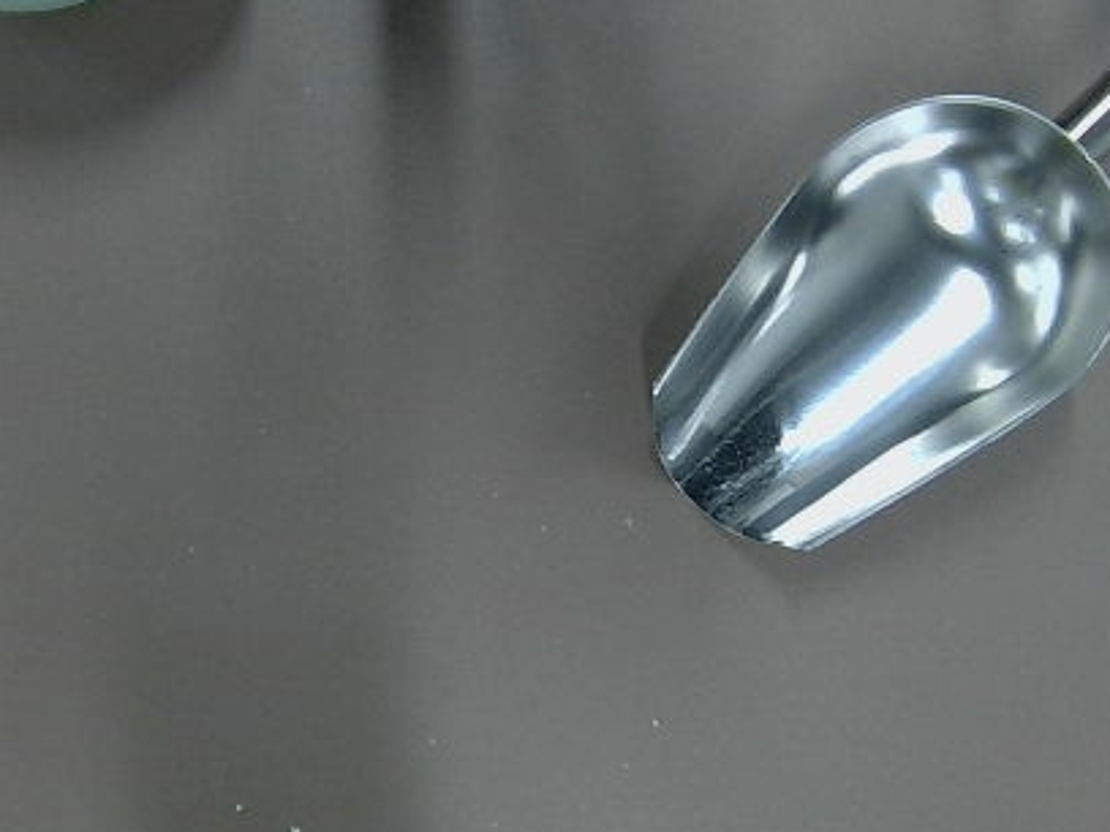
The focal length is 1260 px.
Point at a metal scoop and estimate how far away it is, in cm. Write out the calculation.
Location: (931, 292)
Edges: (936, 98), (1101, 345)
Span in the image = √((1101 − 936)² + (345 − 98)²) = 297 px
Actual span ≈ 8.6 cm
Distance = focal length × actual span / span in the image = 1260 × 8.6 / 297 = 36.5 cm
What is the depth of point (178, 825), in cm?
39.6
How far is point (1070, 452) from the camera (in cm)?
39.5
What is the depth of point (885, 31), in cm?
40.8
